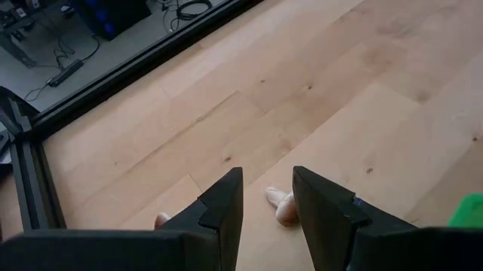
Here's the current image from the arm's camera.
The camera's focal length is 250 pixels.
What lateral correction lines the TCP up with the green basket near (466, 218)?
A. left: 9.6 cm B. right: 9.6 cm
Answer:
B
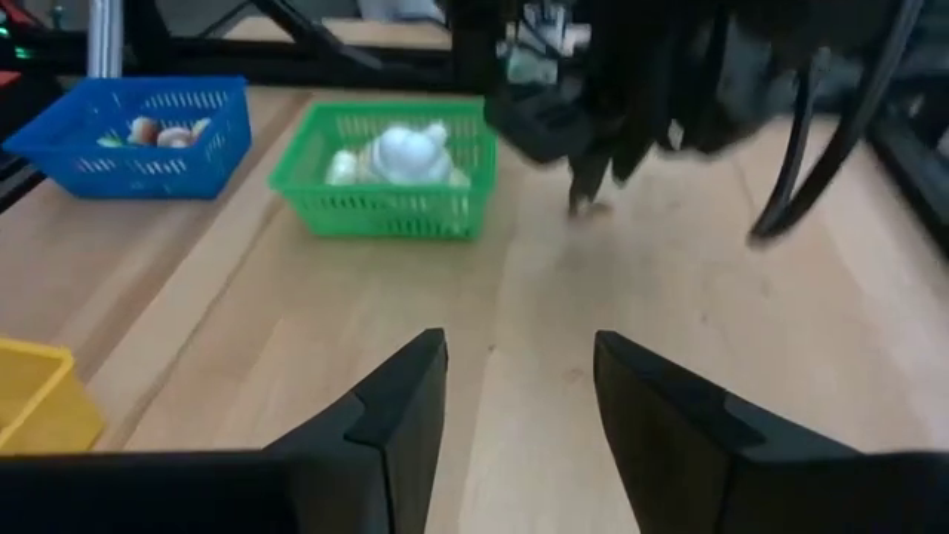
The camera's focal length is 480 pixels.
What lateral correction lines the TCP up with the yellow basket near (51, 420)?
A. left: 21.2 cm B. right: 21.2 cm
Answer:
A
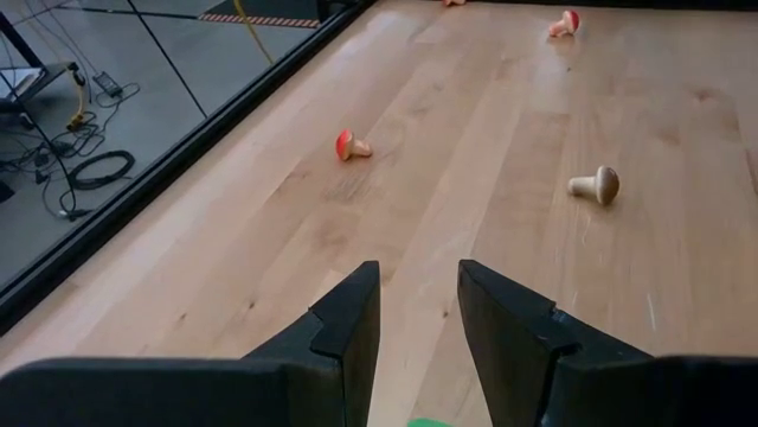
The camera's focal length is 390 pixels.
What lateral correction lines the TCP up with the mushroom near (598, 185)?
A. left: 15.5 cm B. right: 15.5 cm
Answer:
B
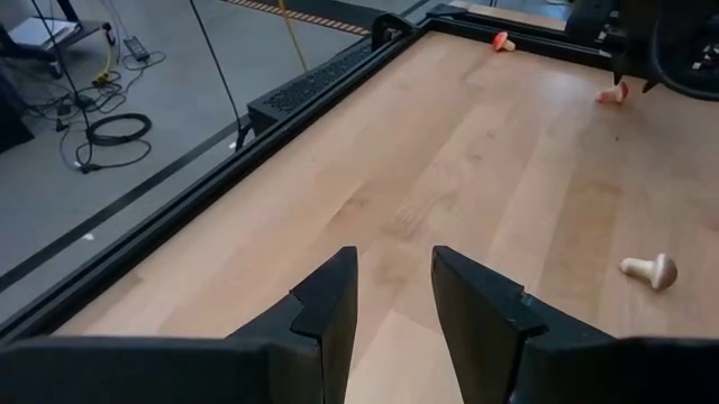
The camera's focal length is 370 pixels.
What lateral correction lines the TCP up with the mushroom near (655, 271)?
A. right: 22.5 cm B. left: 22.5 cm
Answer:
A
